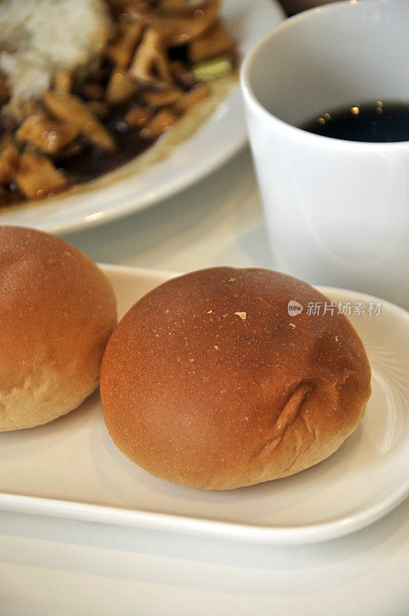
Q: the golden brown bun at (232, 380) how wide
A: 8.8 centimeters
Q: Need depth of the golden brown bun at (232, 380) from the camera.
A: 31.9 centimeters
